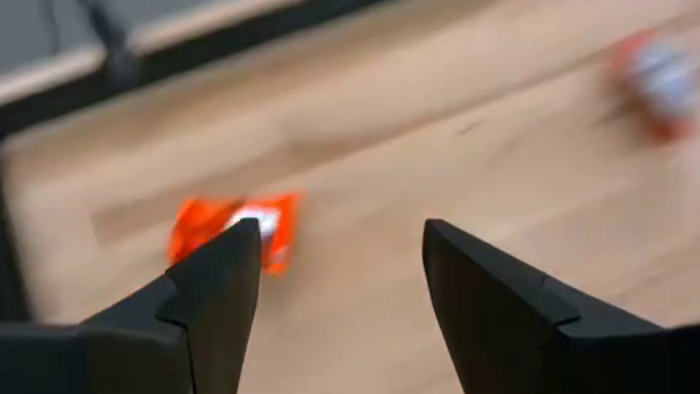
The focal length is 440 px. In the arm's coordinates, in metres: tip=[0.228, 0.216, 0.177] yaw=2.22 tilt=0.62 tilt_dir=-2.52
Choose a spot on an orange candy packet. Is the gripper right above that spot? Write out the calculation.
Orange candy packet: pixel (197, 225)
Where the gripper would land: (319, 269)
Gap right in the image ≈ -0.077 m
Gap up in the image ≈ 0.027 m
Image right, in the arm's axes = (cos(yaw), sin(yaw)) = (cos(2.22), sin(2.22)) = (-0.605, 0.797)
Image up, in the arm's axes = (-sin(yaw), cos(yaw)) = (-0.797, -0.605)
Move = gap right × image right + gap up × image up = -0.077 × (-0.605, 0.797) + 0.027 × (-0.797, -0.605) = (0.025, -0.078) m
Target = tip + move = (0.228, 0.216) + (0.025, -0.078) = (0.253, 0.138) m
Length of the move = √(0.025² + (-0.078)²) = 0.082 m
Lined up (within 0.02 m)? 0.082 ≥ 0.02, so no
